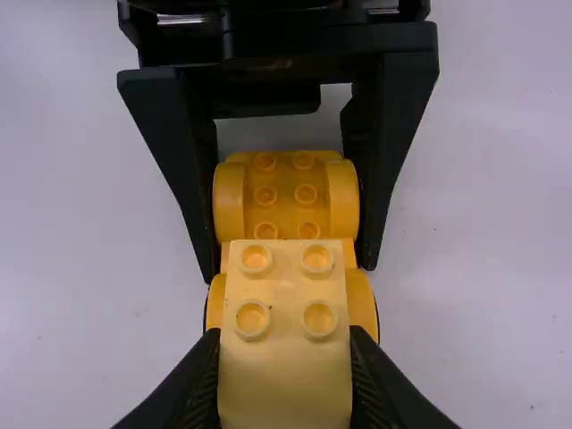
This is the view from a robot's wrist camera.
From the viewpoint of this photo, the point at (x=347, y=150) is 0.152 m away.
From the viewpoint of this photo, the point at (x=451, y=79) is 0.203 m away.
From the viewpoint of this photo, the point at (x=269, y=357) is 0.083 m away.
